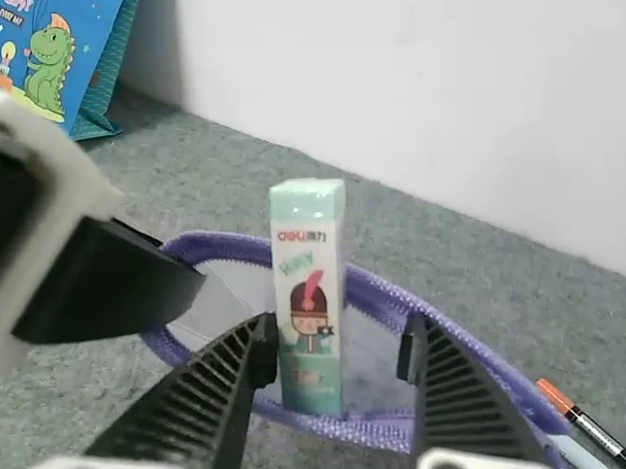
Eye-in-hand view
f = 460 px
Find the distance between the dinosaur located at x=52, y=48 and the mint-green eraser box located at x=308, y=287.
approx. 54.8 centimeters

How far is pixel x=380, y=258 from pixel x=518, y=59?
approx. 20.2 centimeters

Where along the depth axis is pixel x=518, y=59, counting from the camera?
approx. 38.8 centimeters

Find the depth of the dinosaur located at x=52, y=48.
approx. 52.2 centimeters

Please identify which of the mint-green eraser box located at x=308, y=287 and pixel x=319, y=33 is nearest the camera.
the mint-green eraser box located at x=308, y=287

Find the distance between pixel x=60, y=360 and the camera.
approx. 30.7 centimeters

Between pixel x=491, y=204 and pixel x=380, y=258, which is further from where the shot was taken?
pixel x=491, y=204

